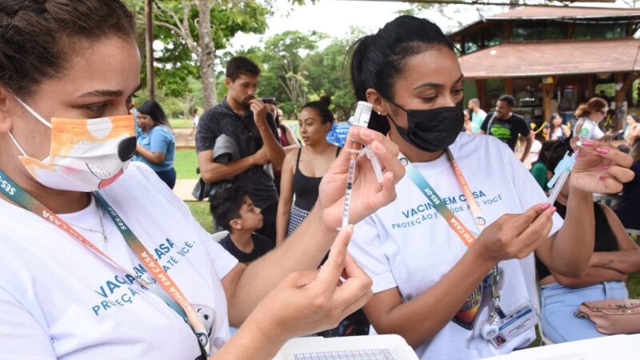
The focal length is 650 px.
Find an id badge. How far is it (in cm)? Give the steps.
Position in the image: (514, 325)
Edges: (491, 344), (533, 309)
Span in the image = √((533 − 491)² + (344 − 309)²) = 55 px
Real span ≈ 8.6 cm
Distance from the camera = focal length × real span / span in the image = 650 × 8.6 / 55 = 101.6 cm
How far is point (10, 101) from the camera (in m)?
0.75
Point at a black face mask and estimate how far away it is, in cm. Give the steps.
Position in the image: (432, 127)
Edges: (398, 131), (464, 122)
Span in the image = √((464 − 398)² + (131 − 122)²) = 67 px
Real span ≈ 11.2 cm
Distance from the camera = focal length × real span / span in the image = 650 × 11.2 / 67 = 108.7 cm
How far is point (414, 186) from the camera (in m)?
1.06
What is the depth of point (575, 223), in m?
1.08
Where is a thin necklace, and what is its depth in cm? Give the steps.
Position in the image: (95, 230)
Edges: (67, 222), (105, 231)
Span in the image = √((105 − 67)² + (231 − 222)²) = 39 px
Real span ≈ 4.9 cm
Distance from the camera = focal length × real span / span in the image = 650 × 4.9 / 39 = 81.7 cm
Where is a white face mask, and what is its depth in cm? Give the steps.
Position in the image: (82, 152)
Edges: (23, 163), (135, 141)
Span in the image = √((135 − 23)² + (163 − 141)²) = 114 px
Real span ≈ 13.9 cm
Distance from the camera = focal length × real span / span in the image = 650 × 13.9 / 114 = 79.3 cm
